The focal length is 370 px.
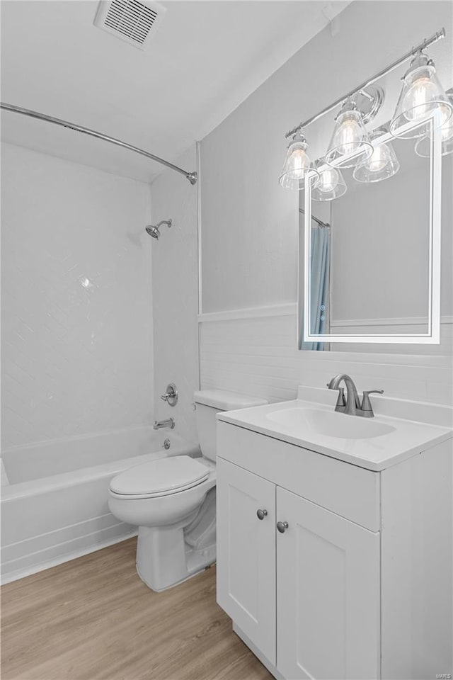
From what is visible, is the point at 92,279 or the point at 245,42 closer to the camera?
the point at 245,42

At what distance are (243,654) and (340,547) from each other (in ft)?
2.42

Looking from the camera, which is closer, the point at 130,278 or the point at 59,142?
the point at 59,142

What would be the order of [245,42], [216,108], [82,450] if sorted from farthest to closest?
[82,450]
[216,108]
[245,42]

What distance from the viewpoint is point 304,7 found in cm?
143

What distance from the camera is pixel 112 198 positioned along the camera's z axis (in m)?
2.82

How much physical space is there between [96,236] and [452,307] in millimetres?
2434

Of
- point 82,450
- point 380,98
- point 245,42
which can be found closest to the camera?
point 380,98

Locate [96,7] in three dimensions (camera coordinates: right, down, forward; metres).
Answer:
(-0.51, -1.29, 1.43)

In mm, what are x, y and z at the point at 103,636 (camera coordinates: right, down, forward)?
(-460, 1110, 1377)

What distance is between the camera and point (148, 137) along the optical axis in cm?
234

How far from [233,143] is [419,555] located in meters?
2.03

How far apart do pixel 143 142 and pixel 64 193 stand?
0.69 metres

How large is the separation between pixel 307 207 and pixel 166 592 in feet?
5.88

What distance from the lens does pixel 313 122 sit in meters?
1.54

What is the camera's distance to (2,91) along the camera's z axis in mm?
1904

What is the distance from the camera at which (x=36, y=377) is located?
250cm

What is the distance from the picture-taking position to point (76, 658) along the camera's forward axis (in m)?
1.28

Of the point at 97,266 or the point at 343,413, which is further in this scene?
the point at 97,266

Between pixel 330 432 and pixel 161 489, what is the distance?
77 cm

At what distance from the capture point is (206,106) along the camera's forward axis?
204cm

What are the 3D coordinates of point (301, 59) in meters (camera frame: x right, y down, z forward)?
(0.33, -1.23, 1.61)

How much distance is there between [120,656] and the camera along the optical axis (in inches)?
50.6
